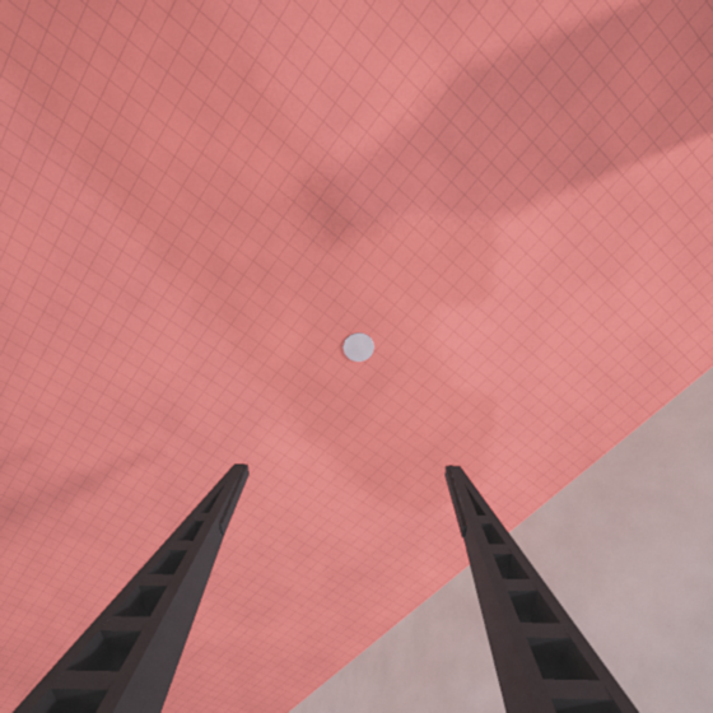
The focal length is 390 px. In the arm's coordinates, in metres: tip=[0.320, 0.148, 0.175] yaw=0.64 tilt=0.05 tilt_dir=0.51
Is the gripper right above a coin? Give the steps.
Coin: at (358, 346)
Going straight down, the gripper lands at: (345, 345)
Gap right in the image ≈ 0.007 m
Gap up in the image ≈ 0.000 m
Image right, in the arm's axes = (cos(yaw), sin(yaw)) = (cos(0.64), sin(0.64)) = (0.802, 0.597)
Image up, in the arm's axes = (-sin(yaw), cos(yaw)) = (-0.597, 0.802)
Move = gap right × image right + gap up × image up = 0.007 × (0.802, 0.597) + 0.000 × (-0.597, 0.802) = (0.006, 0.004) m
New position = tip + move = (0.320, 0.148) + (0.006, 0.004) = (0.326, 0.152) m
Length of the move = √(0.006² + 0.004²) = 0.007 m
Lined up (within 0.02 m)? 0.007 < 0.02, so yes
